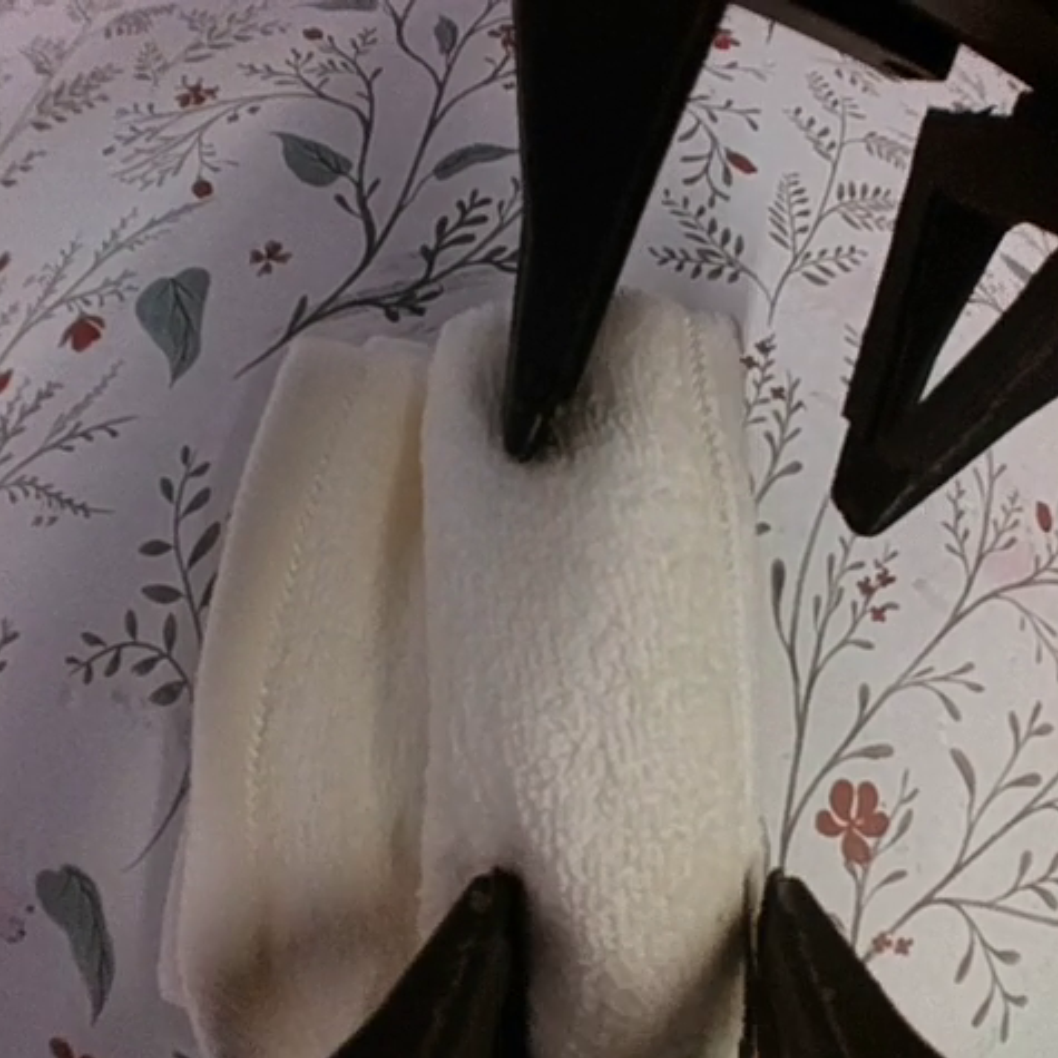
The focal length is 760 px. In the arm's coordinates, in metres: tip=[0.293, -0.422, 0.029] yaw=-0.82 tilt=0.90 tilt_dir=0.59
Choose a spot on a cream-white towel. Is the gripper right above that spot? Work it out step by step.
Cream-white towel: pixel (569, 613)
Spot straight below the gripper: (638, 908)
Offset right in the picture ≈ -0.012 m
Offset up in the picture ≈ 0.037 m
Picture right, in the arm's axes = (cos(yaw), sin(yaw)) = (cos(-0.82), sin(-0.82)) = (0.682, -0.731)
Picture up, in the arm's axes = (-sin(yaw), cos(yaw)) = (0.731, 0.682)
Move = offset right · picture right + offset up · picture up = -0.012 · (0.682, -0.731) + 0.037 · (0.731, 0.682) = (0.019, 0.034) m
New position = tip + move = (0.293, -0.422) + (0.019, 0.034) = (0.312, -0.388) m
Length of the move = √(0.019² + 0.034²) = 0.039 m
Lined up (within 0.02 m)? 0.039 ≥ 0.02, so no
